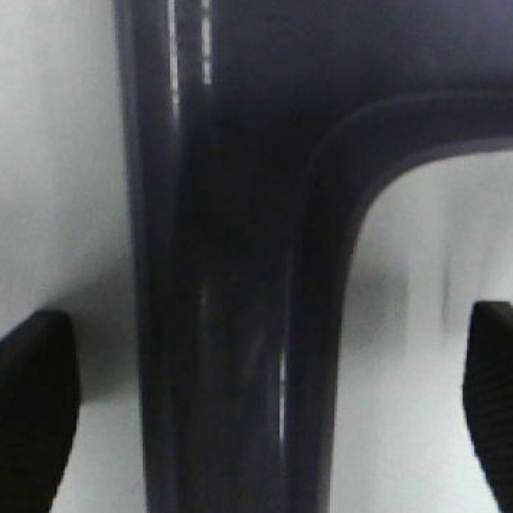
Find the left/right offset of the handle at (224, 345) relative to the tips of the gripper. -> left 0.7 cm
